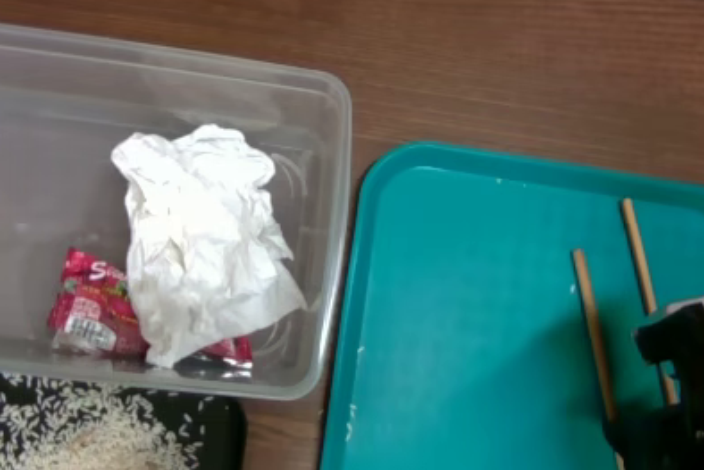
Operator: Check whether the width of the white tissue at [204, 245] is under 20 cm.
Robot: yep
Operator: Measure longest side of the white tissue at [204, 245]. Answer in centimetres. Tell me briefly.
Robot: Somewhere around 13.9 cm.
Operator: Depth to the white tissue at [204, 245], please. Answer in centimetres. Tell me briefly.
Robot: Depth: 37.4 cm.
